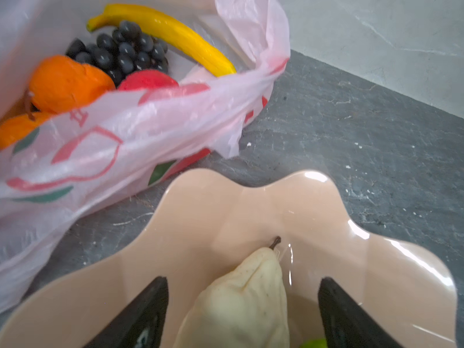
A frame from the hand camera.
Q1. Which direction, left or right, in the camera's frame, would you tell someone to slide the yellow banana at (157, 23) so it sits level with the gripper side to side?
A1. right

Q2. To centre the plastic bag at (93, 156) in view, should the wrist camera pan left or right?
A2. left

